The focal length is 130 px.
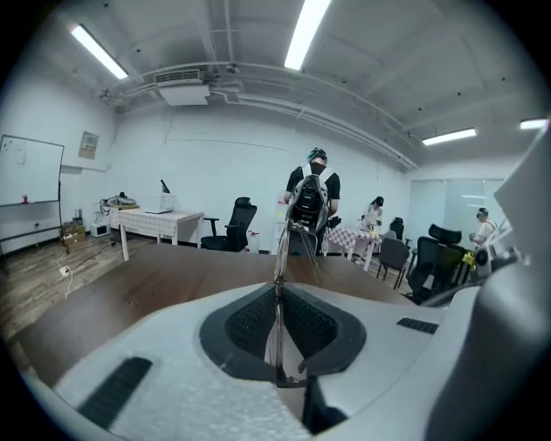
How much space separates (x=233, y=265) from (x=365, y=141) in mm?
3350

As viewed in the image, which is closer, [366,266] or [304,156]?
[366,266]

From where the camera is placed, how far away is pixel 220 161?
86.56 inches

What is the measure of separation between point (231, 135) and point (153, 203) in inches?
69.88

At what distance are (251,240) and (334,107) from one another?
3.204 metres

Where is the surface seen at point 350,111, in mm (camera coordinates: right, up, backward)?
(1698, 2467, -2218)

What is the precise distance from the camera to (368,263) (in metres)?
2.059

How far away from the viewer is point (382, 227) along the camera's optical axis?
2.989 meters

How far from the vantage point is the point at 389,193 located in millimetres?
2973

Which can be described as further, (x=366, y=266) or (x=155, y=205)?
(x=366, y=266)

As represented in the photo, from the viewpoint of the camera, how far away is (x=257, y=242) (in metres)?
2.161

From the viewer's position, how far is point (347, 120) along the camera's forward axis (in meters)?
2.254

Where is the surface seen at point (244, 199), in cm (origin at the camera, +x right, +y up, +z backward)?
(-45.4, 31.1, -191.9)

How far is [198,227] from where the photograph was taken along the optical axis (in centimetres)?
224.7

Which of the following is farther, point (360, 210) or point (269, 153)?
point (360, 210)

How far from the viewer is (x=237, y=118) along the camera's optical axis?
2136 millimetres

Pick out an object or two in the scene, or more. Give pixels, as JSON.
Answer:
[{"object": "glasses", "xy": [281, 258]}, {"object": "whiteboard", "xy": [29, 184]}]

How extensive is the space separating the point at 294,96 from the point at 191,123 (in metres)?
2.088
